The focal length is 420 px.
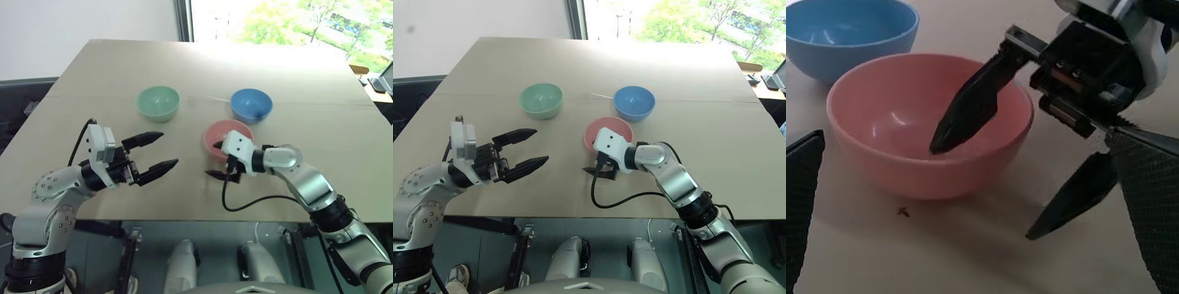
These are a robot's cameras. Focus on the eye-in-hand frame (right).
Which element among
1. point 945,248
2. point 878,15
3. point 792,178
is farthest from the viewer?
point 878,15

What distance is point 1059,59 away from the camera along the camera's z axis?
0.689ft

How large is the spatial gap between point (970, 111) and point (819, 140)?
15.8cm

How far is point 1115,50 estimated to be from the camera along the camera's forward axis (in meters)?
0.198

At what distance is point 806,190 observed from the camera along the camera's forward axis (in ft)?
0.283

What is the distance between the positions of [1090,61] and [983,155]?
71mm

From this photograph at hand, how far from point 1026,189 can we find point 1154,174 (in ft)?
0.610

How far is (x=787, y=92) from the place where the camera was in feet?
1.136

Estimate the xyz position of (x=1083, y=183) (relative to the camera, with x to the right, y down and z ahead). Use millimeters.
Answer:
(49, 17, 218)

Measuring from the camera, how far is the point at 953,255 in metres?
0.230

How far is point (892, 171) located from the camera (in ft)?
0.744

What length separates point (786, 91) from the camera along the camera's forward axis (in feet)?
1.140

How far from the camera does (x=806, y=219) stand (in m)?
0.085

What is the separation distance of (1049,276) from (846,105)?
0.162m

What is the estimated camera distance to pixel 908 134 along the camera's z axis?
302mm

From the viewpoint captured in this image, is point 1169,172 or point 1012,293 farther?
point 1012,293

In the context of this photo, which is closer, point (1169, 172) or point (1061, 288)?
point (1169, 172)

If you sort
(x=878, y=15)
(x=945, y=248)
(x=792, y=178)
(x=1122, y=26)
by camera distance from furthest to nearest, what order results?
(x=878, y=15), (x=945, y=248), (x=1122, y=26), (x=792, y=178)

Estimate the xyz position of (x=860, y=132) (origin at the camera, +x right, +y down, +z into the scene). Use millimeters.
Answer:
(-83, -10, 283)

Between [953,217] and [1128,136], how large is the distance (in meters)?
0.164

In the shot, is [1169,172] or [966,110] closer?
[1169,172]

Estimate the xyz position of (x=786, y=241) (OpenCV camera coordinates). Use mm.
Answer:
(-36, 17, 75)
